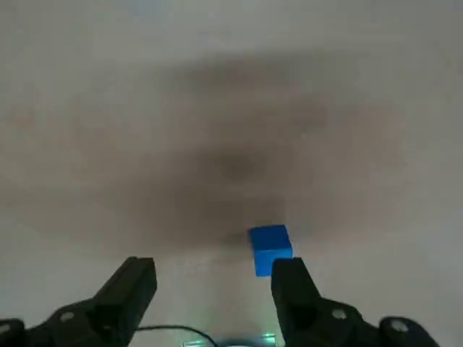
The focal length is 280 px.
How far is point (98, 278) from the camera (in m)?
0.44
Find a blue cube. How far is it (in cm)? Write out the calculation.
Position in the image: (271, 249)
Edge pixels: (253, 253), (291, 246)
Size in pixels = √((291 - 253)² + (253 - 246)²) = 39 px
Real size ≈ 5.0 cm
Depth = focal length · real size / size in pixels = 280 · 5.0 / 39 = 35.9 cm
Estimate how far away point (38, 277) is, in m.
0.43
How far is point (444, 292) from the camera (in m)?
0.49
